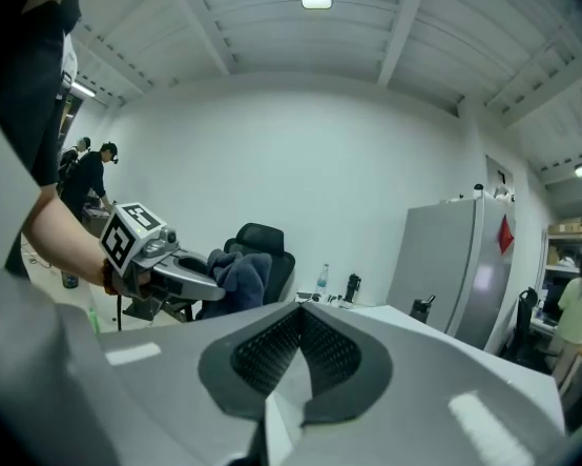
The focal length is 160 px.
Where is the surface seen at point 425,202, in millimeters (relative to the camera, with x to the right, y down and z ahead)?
(1061, -230, 990)

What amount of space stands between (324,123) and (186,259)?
4.536 feet

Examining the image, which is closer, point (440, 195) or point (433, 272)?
point (433, 272)

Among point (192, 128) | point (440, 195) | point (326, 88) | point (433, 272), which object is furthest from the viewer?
point (192, 128)

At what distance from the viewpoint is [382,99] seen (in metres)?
1.041

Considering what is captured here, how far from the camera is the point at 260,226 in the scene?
45.15 inches

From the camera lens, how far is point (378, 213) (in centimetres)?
106.0

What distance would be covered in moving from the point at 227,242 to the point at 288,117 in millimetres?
1159

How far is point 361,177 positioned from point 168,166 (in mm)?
1893

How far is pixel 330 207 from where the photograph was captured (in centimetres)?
112.1

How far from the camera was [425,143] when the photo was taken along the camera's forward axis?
0.978 meters

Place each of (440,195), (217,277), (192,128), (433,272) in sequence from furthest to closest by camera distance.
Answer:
1. (192,128)
2. (440,195)
3. (433,272)
4. (217,277)

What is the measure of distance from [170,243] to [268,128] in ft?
4.438

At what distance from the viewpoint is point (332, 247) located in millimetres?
1115

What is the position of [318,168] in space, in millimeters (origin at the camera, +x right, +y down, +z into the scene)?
(209, -488, 1138)

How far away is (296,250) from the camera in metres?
1.159

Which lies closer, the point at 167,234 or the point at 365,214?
the point at 167,234

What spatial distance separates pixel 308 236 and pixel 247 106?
1357 mm

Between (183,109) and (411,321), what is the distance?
2.563 m

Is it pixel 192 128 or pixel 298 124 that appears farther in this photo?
pixel 192 128

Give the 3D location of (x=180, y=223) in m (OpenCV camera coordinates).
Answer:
(-1.043, -0.078, 1.343)

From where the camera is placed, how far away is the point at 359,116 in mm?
1082

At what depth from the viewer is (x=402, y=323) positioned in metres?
0.295
